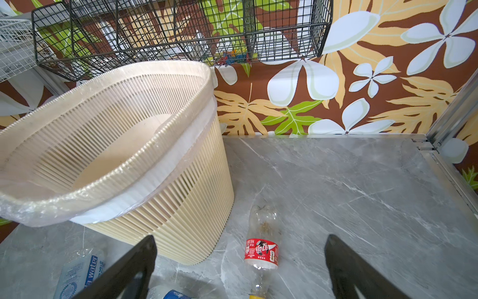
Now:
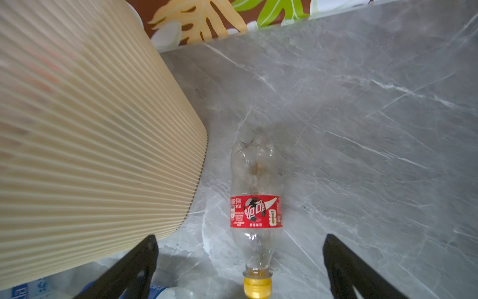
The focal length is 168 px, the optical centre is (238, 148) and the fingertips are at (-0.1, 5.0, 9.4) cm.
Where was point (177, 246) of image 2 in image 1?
[202, 273]
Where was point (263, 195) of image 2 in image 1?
[268, 240]
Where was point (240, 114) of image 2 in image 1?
[257, 188]
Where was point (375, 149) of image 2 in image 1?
[343, 228]
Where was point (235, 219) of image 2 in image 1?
[248, 253]
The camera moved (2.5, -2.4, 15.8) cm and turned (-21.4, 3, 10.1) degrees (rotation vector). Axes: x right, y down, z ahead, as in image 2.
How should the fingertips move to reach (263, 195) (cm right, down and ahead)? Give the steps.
Match in image 1: (268, 240)
Lens distortion: small, but non-square pixels can throw off triangulation
Depth ≈ 18.3 cm
Right of the camera ≈ 2.7 cm
Down from the camera ≈ 4.8 cm
From the fingertips = (right, down, depth) - fingertips = (2.7, 4.8, 18.3) - (-0.1, 5.0, 9.4) = (2.8, -0.2, 8.9) cm
Is that point where the fingertips would close? no
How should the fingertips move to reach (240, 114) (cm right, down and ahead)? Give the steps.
Match in image 1: (257, 188)
Lens distortion: small
With the camera's turn undone = (257, 188) rotated by (21.4, -3, -10.1) degrees = (249, 122)
Disparity in x = 249 - 240 = 9 px, too small to triangulate
Depth ≈ 29.0 cm
Right of the camera ≈ 0.3 cm
Down from the camera ≈ -5.4 cm
From the fingertips = (right, down, depth) - fingertips = (0.3, -5.4, 29.0) - (-0.1, 5.0, 9.4) = (0.4, -10.4, 19.6) cm
Is that point where the fingertips would close? no
